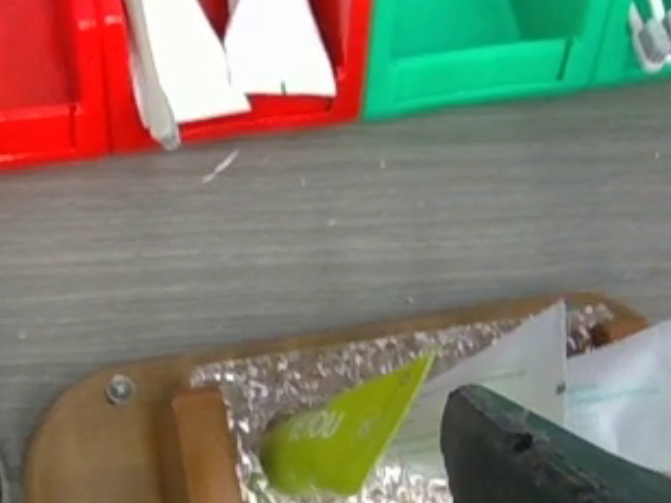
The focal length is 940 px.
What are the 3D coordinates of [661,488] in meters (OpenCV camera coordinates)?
(0.033, 0.025, 0.103)

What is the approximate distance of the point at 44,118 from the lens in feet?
1.32

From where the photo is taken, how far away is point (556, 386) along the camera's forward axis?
0.881 ft

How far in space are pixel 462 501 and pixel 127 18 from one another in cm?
32.6

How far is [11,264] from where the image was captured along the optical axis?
0.43m

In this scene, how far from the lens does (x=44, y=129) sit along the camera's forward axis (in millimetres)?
407

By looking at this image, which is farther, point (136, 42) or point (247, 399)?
point (136, 42)

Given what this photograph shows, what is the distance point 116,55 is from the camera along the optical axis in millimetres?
395

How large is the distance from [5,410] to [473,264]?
0.24 m

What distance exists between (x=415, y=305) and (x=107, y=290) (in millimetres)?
151

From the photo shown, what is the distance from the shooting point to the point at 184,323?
1.451ft

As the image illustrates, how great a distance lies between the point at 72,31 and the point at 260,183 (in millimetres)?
123

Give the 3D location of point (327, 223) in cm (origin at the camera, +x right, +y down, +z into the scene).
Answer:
(-0.6, -1.4, 47.6)

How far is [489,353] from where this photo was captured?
30.3cm

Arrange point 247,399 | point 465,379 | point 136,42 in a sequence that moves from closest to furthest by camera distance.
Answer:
point 465,379, point 247,399, point 136,42

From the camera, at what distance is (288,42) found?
437 millimetres

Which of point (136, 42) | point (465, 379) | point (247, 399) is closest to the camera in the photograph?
point (465, 379)

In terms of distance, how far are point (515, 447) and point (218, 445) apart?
22.1cm

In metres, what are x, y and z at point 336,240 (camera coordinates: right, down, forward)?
(-0.001, -0.005, 0.475)

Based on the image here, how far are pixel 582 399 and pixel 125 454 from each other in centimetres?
18.7

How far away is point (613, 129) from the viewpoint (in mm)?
534
